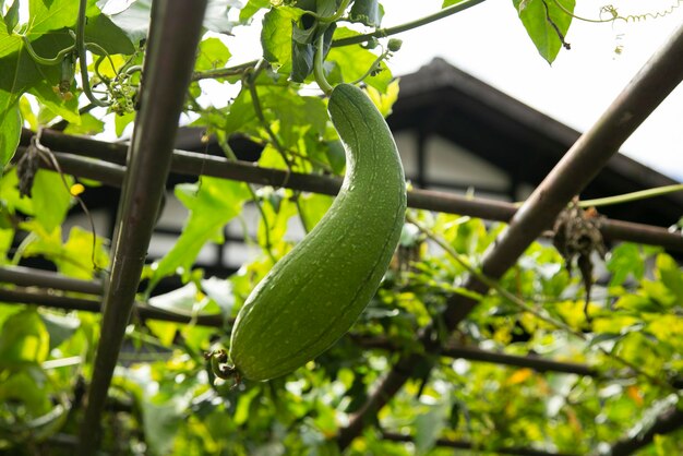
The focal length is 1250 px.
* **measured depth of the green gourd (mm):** 1012
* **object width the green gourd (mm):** 71
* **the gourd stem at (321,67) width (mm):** 9
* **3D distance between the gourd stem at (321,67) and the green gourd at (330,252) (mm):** 200
